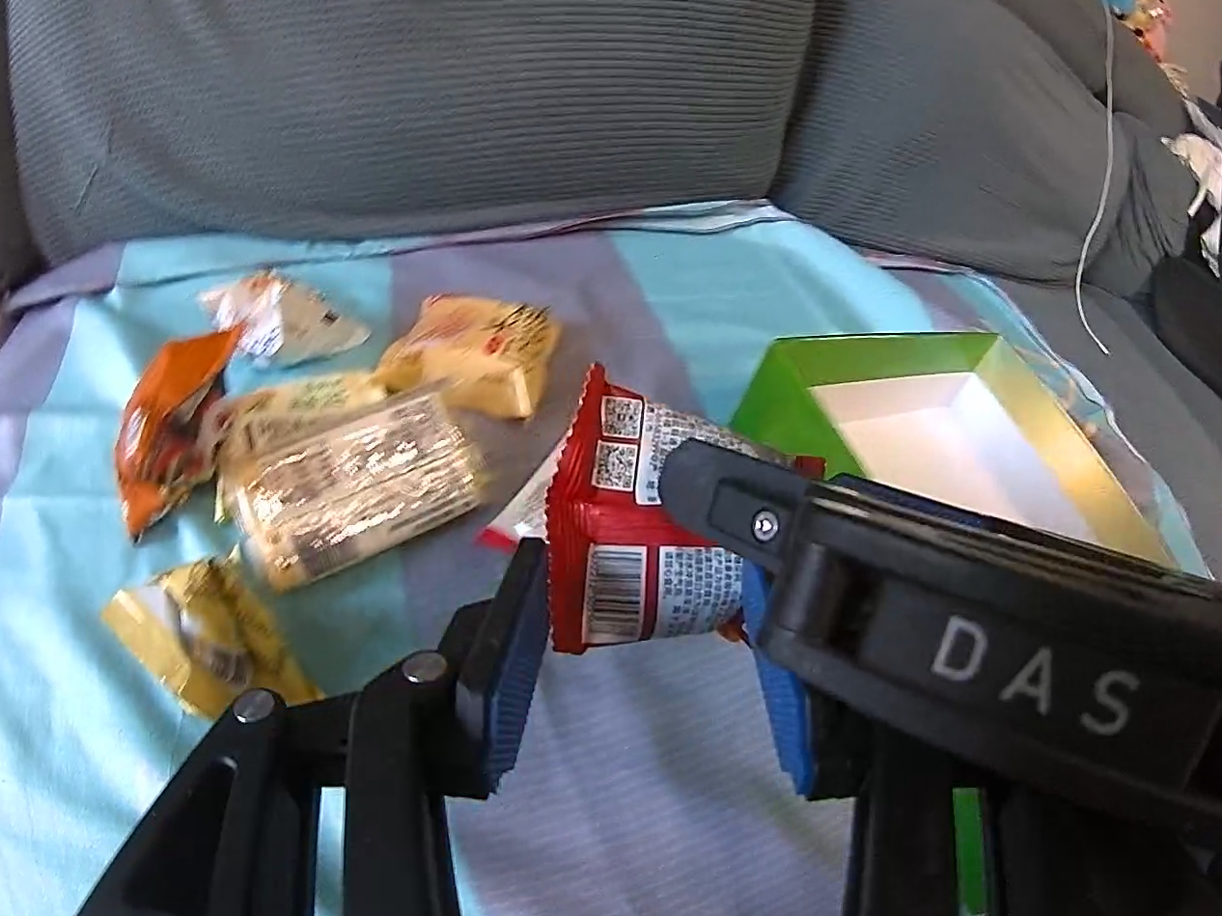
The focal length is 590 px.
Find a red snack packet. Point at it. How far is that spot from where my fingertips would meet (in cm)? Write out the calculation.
Where the fingertips would meet: pixel (657, 561), depth ≈ 13.1 cm
Red snack packet: pixel (639, 530), depth ≈ 11.7 cm
Ahead = object depth - fingertip depth = 11.7 - 13.1 = -1.4 cm
Right of the fingertips ≈ -0.4 cm
Down from the fingertips ≈ -1.0 cm
Distance = √(ahead² + right² + down²) = √((-1.4)² + (-0.4)² + (-1.0)²) = 1.8 cm
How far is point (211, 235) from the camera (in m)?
0.319
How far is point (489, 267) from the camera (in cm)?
37.7
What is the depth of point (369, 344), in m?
0.303
